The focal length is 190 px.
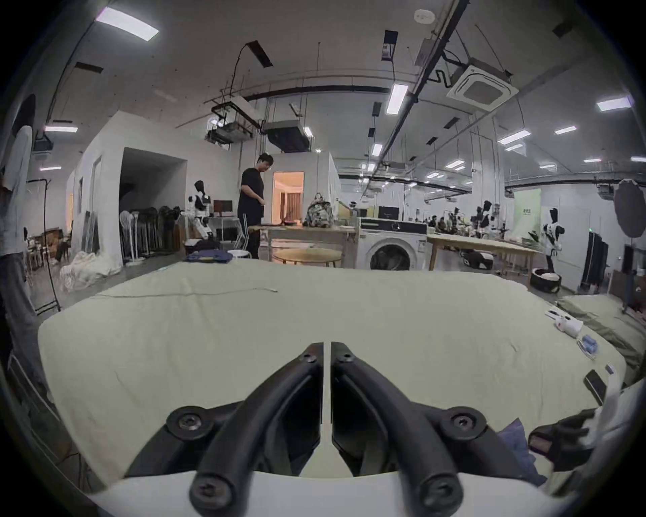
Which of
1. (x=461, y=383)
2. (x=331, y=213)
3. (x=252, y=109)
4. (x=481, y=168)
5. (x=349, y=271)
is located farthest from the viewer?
(x=481, y=168)

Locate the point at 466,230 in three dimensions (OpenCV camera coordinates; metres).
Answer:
(4.859, -0.984, 5.285)

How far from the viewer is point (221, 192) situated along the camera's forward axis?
5289 millimetres

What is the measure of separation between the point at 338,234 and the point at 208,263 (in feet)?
3.648

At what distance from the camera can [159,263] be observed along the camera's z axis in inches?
114.95

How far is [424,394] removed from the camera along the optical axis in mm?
256

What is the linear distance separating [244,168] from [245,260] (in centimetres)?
588.3

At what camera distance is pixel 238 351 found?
1.152ft

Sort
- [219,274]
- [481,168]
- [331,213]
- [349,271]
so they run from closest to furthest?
[219,274]
[349,271]
[331,213]
[481,168]

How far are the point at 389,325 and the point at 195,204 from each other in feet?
13.022

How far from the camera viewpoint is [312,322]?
19.45 inches

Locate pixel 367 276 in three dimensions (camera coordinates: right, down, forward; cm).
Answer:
(21.7, 8.4, 92.2)

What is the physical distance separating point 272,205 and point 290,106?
3858 millimetres

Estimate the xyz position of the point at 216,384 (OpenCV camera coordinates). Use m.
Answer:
(-0.187, 0.220, 0.257)

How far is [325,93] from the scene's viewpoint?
483.2 centimetres

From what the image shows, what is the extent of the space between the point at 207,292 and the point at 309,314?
37.5cm

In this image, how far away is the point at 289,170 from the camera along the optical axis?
622.4 centimetres

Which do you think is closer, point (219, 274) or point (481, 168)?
point (219, 274)

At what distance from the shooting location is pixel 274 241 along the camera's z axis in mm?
1859

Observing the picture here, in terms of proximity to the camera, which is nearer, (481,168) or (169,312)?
(169,312)

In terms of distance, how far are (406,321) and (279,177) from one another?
23.443ft

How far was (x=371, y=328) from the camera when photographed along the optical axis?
47.8 centimetres

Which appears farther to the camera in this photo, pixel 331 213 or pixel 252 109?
pixel 252 109
